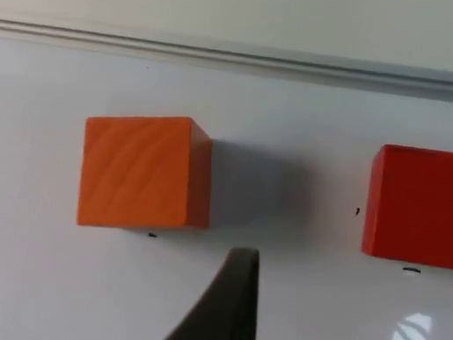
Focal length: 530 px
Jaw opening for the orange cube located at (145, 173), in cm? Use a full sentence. A gripper closing on the orange cube located at (145, 173) needs an opening of about 6.5 cm.
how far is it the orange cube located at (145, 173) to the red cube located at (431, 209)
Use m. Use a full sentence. Measured point to point, the orange cube located at (145, 173) and the red cube located at (431, 209) are 0.128 m apart.
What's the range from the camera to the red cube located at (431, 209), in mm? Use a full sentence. From the lens, the red cube located at (431, 209) is about 232 mm away.
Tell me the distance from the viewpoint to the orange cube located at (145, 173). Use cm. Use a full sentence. The depth of the orange cube located at (145, 173) is 24.4 cm.
